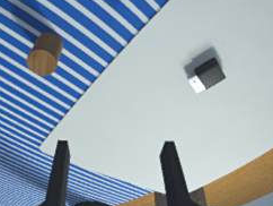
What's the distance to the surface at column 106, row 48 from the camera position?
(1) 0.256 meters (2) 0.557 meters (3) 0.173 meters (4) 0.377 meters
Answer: (3) 0.173 meters
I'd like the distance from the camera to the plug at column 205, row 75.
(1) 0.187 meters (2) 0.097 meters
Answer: (1) 0.187 meters
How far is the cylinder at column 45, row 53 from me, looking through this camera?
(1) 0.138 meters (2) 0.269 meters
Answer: (1) 0.138 meters
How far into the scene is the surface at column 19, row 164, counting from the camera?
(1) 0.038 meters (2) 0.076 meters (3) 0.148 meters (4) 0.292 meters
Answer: (4) 0.292 meters
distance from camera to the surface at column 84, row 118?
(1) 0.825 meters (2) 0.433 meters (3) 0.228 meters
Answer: (3) 0.228 meters
